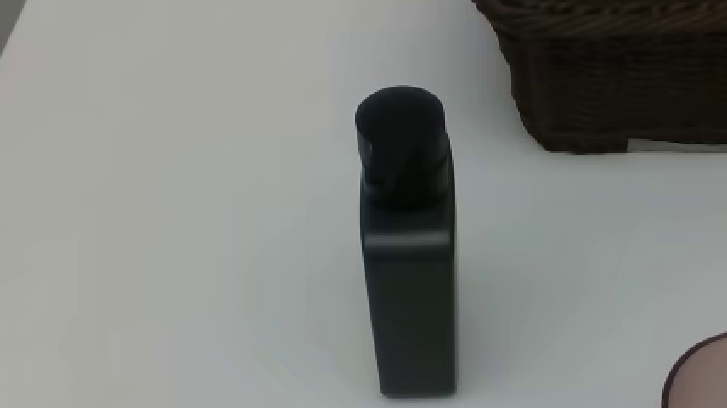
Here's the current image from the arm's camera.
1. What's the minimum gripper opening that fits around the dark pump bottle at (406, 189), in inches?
Around 1.2 inches
